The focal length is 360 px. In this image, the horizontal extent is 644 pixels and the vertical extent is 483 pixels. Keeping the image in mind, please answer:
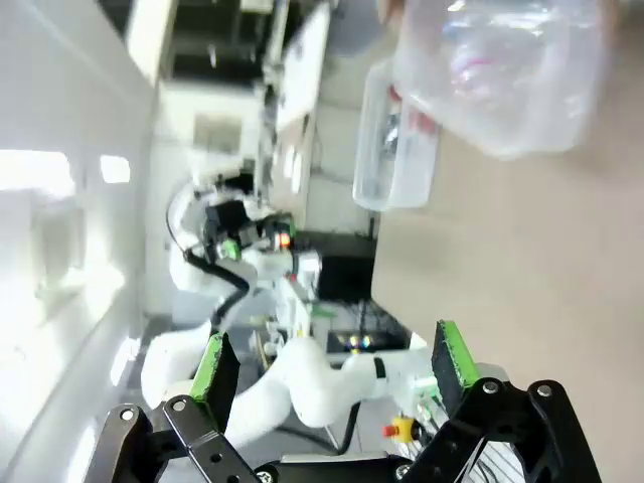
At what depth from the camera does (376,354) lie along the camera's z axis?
0.87 metres

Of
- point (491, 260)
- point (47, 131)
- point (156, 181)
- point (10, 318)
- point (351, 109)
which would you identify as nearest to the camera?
point (491, 260)

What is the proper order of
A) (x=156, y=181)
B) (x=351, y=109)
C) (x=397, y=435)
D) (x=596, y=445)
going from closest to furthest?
(x=596, y=445)
(x=397, y=435)
(x=351, y=109)
(x=156, y=181)

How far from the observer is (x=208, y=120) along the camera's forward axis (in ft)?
15.54

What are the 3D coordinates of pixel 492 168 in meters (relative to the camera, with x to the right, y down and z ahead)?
(0.288, -0.136, 0.564)

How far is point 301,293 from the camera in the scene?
202.9 centimetres

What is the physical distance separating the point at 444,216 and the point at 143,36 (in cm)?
507.5

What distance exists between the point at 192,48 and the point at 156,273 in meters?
3.30

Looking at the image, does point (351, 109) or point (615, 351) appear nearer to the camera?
point (615, 351)

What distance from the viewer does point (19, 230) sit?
176.9 centimetres

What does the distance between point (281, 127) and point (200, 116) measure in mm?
2951

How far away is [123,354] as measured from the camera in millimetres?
3834

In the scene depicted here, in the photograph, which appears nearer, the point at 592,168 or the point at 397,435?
the point at 592,168

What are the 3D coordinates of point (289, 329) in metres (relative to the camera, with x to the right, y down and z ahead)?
(-0.192, 0.466, 2.084)

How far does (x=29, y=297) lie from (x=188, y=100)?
362.0 centimetres

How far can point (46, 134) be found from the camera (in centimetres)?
198.8

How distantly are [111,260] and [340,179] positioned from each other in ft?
8.60

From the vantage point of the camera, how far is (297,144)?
187.1cm

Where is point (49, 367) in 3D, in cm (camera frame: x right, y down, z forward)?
(-202.6, 88.2, 208.1)

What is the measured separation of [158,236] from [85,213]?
2.12m

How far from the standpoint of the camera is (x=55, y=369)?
2.17 meters

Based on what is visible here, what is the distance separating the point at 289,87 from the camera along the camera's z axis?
86.66 inches

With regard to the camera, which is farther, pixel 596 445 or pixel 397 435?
pixel 397 435
